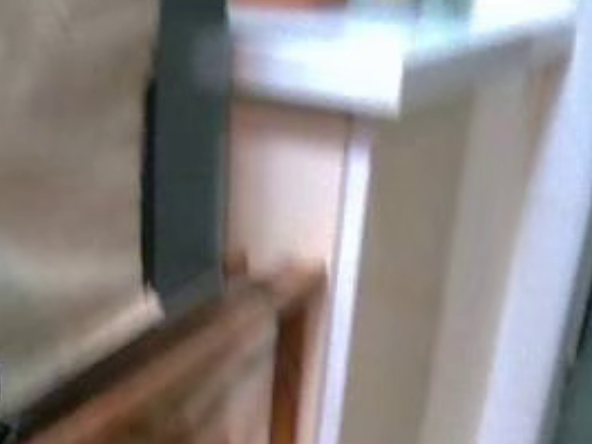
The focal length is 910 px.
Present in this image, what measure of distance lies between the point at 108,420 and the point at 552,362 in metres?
0.73

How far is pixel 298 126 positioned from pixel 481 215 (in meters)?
0.33

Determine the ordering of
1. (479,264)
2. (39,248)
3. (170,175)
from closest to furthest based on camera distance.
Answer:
(39,248) < (170,175) < (479,264)

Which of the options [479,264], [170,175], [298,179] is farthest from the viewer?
[479,264]

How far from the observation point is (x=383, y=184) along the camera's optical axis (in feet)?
2.25

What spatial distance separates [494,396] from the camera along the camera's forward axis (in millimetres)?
1114

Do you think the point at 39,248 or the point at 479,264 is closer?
the point at 39,248

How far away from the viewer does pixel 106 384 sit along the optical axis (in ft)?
1.61

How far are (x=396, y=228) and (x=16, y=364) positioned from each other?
391 millimetres

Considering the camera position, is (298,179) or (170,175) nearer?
(170,175)

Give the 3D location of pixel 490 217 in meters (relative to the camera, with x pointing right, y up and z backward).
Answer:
(0.200, 0.003, -0.959)

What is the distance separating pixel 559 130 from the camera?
1.03m

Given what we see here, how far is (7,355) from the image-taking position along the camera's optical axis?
0.41 metres

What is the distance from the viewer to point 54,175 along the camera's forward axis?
412mm

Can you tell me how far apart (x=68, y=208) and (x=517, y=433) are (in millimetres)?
833

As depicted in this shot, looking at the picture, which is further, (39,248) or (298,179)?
(298,179)

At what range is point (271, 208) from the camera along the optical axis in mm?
696

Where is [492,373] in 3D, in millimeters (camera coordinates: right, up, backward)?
(239, -187, -1109)

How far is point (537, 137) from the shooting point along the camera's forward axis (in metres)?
1.03

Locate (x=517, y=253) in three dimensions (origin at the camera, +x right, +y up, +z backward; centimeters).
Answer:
(25.5, -3.8, -106.8)

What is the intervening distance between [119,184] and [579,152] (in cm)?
70.1

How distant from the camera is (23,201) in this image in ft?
1.30

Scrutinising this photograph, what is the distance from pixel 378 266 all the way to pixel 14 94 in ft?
1.31
